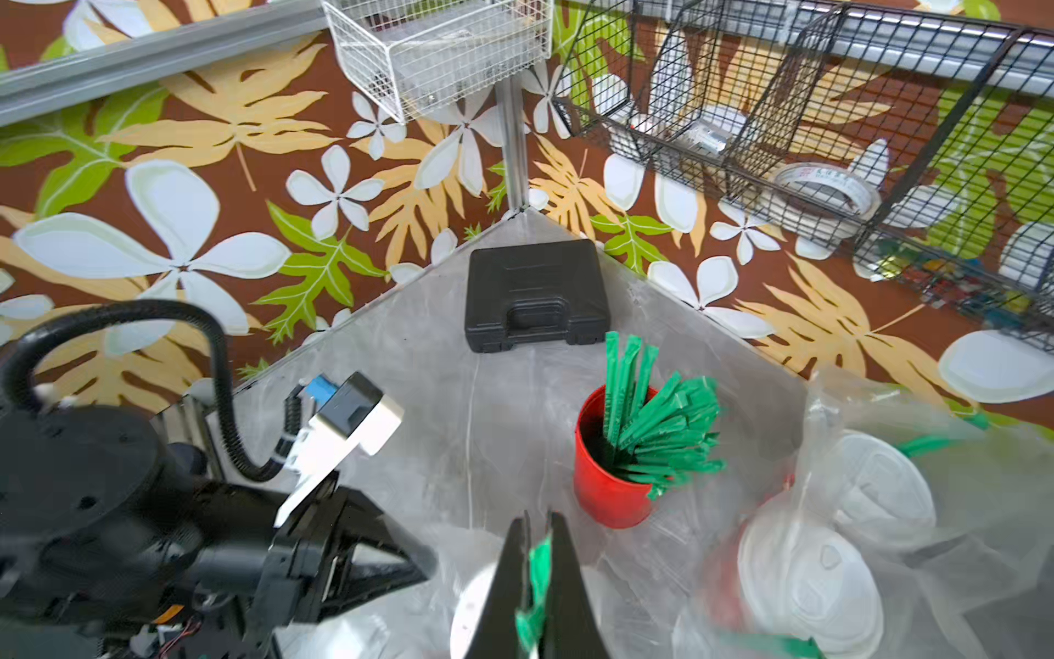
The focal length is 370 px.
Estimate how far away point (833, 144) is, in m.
0.392
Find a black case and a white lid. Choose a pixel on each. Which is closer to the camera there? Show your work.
Black case: pixel (536, 296), depth ≈ 60.2 cm
White lid: pixel (865, 488), depth ≈ 29.0 cm
Depths: 29.0 < 60.2
Closer to the camera: white lid
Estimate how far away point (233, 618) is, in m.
0.424
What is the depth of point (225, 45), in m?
0.417
